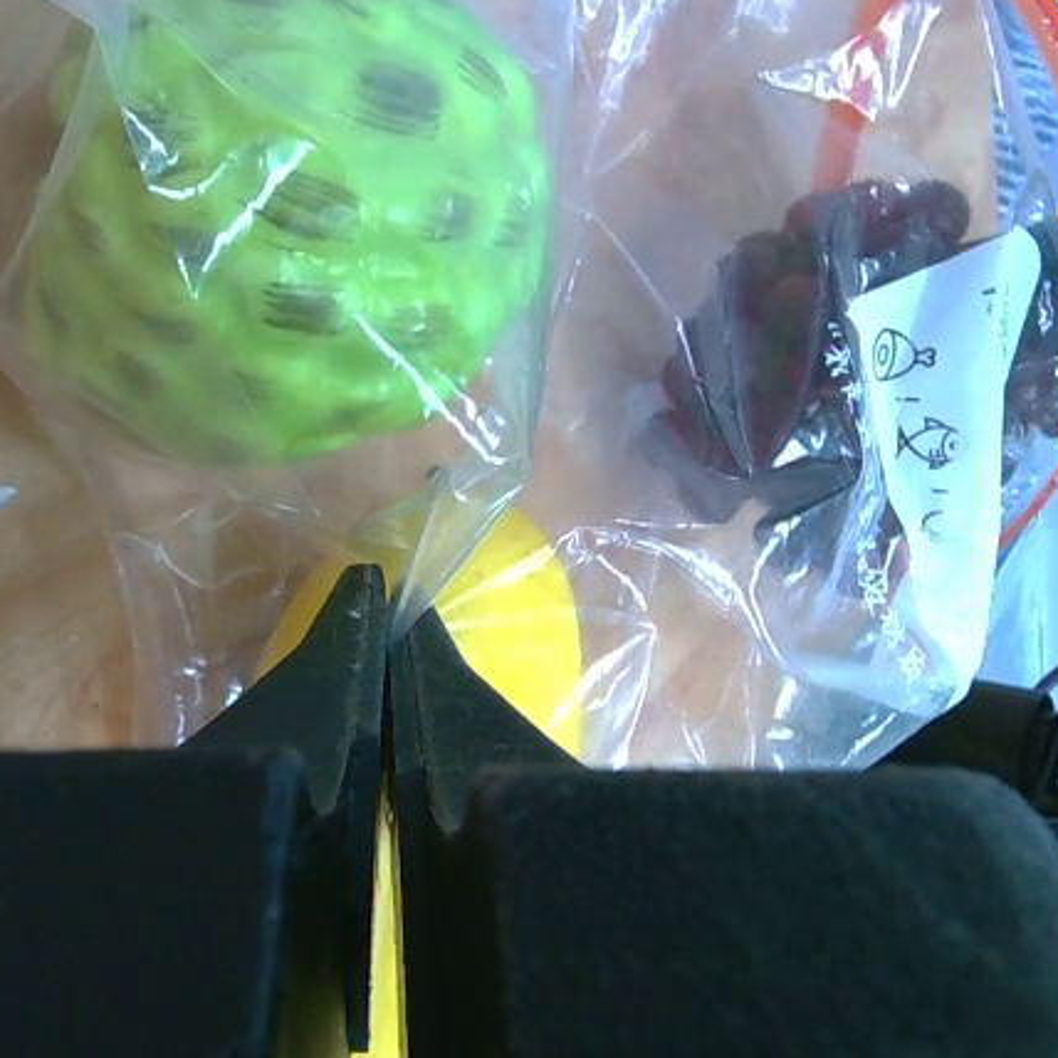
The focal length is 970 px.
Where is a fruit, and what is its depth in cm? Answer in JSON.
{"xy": [290, 241], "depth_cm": 10.9}
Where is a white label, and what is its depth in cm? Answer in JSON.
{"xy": [938, 332], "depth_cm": 18.9}
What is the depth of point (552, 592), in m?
0.162
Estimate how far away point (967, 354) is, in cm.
19.0
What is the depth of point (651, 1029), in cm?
2.9
